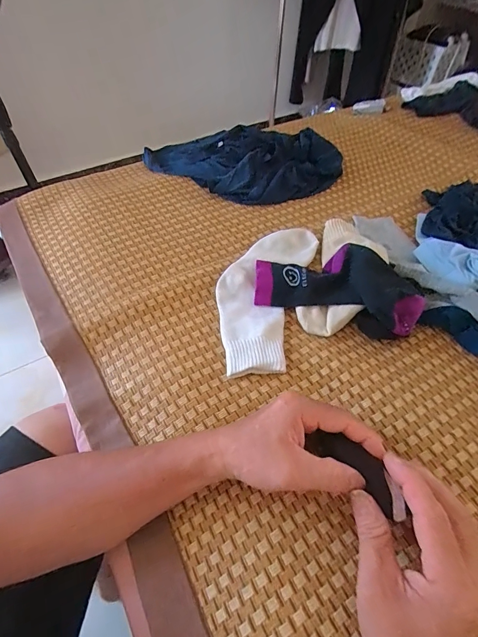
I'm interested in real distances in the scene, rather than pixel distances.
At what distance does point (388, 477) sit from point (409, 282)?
10.21 inches

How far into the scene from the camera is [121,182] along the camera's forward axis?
0.697 metres

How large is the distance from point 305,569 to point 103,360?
0.318 m

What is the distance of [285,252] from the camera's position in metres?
0.531

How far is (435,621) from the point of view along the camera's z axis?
0.220 meters

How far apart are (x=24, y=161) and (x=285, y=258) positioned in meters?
1.327

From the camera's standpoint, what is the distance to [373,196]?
64.0cm

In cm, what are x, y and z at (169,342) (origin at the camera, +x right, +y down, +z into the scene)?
(-8.9, 3.2, 44.1)

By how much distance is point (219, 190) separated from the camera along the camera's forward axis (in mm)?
634

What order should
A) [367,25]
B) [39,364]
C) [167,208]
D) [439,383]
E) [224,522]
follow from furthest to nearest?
[367,25] → [39,364] → [167,208] → [439,383] → [224,522]

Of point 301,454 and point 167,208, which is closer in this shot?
point 301,454

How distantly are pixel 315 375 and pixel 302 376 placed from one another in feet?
0.052

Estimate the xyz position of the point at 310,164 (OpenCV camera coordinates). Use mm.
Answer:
(138, -296, 657)

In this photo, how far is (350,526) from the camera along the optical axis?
320 millimetres

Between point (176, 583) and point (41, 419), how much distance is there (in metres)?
0.254

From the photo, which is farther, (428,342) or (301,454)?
(428,342)

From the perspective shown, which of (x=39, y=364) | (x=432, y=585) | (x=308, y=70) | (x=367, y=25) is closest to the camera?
(x=432, y=585)

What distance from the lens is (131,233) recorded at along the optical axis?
1.875 feet

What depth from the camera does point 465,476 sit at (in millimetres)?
338

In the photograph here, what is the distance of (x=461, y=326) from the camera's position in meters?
0.429

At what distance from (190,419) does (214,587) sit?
5.98 inches

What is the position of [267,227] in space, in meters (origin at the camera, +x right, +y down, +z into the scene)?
(0.049, -0.156, 0.584)

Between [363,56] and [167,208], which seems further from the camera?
[363,56]
